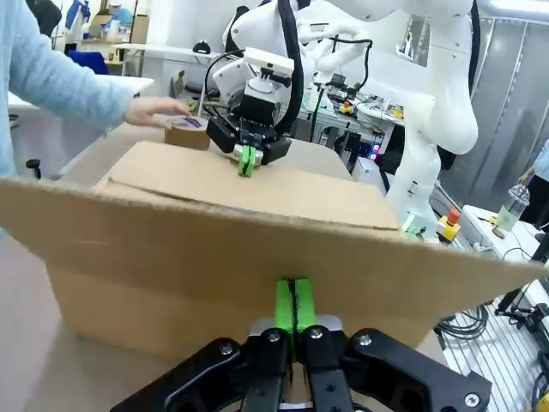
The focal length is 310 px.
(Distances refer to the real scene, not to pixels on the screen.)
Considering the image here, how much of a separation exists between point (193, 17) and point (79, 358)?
4012 mm

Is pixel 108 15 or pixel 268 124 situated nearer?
pixel 268 124

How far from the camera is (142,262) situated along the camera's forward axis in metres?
0.163

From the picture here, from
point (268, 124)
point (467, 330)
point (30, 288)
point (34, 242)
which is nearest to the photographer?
point (34, 242)

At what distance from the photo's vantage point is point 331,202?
1.258ft

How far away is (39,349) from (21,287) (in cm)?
9.1

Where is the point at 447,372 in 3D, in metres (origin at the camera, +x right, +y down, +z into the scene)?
(0.054, 0.051, 0.076)

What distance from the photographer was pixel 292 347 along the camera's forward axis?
11.2 cm

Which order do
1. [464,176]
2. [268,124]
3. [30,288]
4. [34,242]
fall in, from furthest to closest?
1. [464,176]
2. [268,124]
3. [30,288]
4. [34,242]

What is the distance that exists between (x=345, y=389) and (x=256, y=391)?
0.087 ft

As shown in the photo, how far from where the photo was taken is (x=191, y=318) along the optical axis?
20.6 centimetres

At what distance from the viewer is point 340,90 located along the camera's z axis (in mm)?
2697

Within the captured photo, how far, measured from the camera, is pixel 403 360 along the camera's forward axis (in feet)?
0.287

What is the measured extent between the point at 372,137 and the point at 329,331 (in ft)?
7.677

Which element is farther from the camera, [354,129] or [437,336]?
[354,129]

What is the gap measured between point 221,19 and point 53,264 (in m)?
4.029

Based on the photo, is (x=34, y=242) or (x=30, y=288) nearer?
(x=34, y=242)

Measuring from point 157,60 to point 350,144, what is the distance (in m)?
2.529

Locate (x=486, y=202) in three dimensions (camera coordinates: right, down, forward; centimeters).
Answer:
(238.0, -7.1, 287.6)

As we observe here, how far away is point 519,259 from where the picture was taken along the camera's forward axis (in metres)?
0.774

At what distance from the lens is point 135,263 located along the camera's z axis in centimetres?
16.6

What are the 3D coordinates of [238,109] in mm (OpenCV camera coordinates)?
(-51, -150, 449)

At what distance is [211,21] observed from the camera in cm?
338.1
